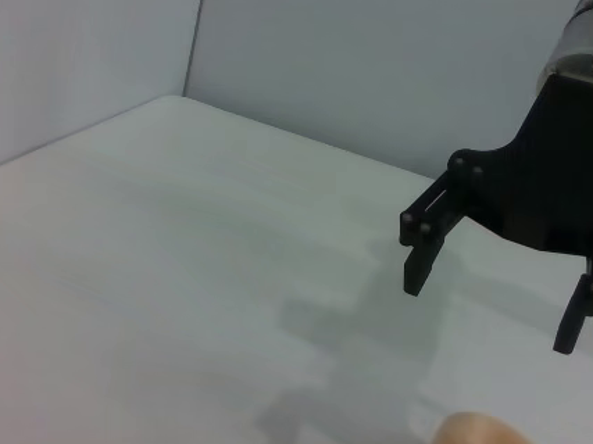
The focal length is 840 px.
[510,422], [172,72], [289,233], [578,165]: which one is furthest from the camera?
[172,72]

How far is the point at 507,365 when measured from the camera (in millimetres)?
619

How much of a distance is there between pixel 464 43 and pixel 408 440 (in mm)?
543

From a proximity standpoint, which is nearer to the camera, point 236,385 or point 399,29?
point 236,385

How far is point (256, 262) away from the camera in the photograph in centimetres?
66.4

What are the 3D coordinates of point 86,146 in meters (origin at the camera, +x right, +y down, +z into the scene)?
(-0.197, -0.071, 0.799)

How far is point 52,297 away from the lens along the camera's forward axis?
551 mm

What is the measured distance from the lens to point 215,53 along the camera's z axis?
101.9 cm

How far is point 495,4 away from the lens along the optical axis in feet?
2.964

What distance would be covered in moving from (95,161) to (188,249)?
0.556 ft

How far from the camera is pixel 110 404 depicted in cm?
46.8

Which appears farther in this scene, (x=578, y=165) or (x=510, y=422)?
(x=510, y=422)

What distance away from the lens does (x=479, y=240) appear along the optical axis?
822mm

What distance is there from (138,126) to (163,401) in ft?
1.513

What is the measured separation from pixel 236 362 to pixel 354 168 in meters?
0.436

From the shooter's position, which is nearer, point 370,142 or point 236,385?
point 236,385

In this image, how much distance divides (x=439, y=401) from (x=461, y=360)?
0.064m

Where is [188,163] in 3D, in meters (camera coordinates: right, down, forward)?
(-0.106, -0.058, 0.825)

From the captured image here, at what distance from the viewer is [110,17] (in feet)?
2.613

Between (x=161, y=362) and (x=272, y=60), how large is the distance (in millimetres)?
560

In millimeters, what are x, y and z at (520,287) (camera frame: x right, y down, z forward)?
(197, 58, 747)

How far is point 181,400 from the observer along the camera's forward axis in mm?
489

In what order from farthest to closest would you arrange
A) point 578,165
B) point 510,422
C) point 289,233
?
1. point 289,233
2. point 510,422
3. point 578,165
